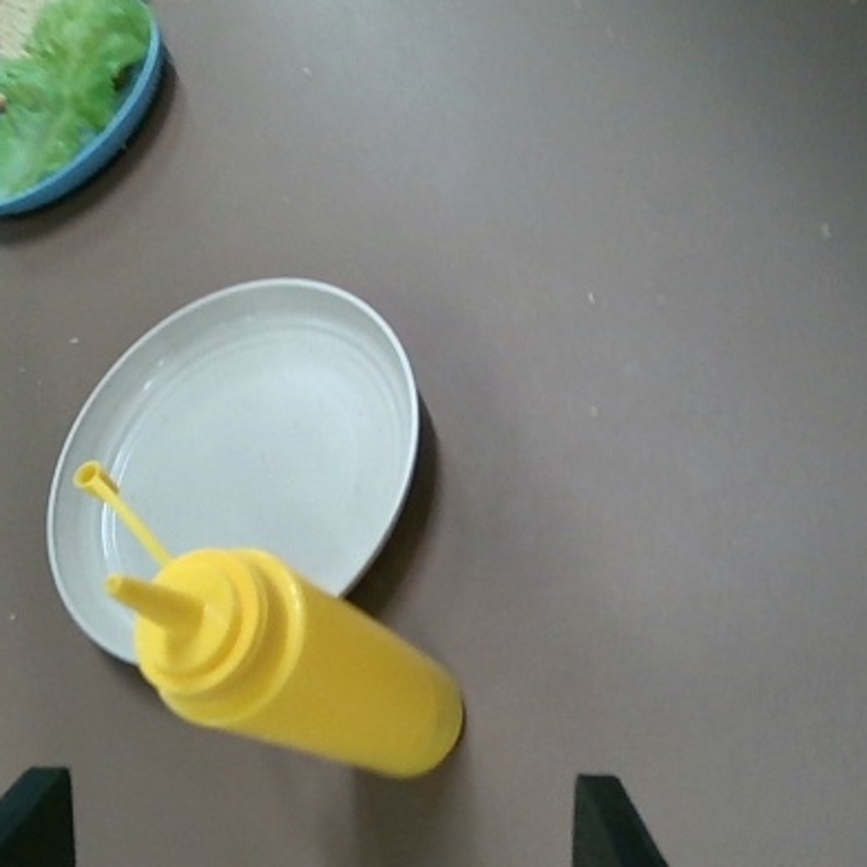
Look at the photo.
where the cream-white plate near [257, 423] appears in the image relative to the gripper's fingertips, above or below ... above
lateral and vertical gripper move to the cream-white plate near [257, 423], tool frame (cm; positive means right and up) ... [-5.1, 5.8]
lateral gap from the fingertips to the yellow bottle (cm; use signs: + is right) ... -2.1
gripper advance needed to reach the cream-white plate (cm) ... 26.9
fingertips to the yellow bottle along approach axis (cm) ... 4.6
